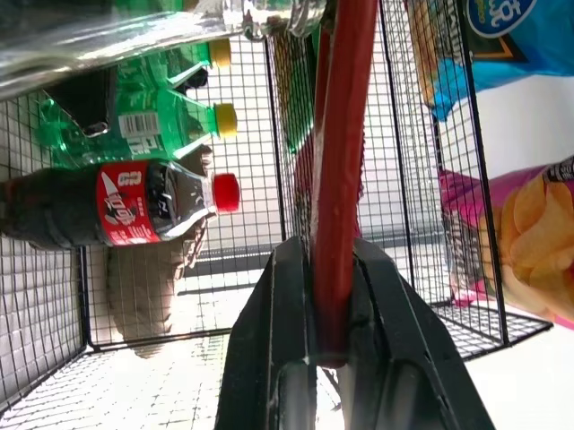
Q: Could you tell me how long the cap at x=226, y=192 is in the real world in millimeters?
A: 27 millimetres
Q: How wide does the hand have to open to take the cap at x=226, y=192 in millimeters?
A: 19 millimetres
Q: distance camera the cap at x=226, y=192
Use millimeters.
A: 250 millimetres
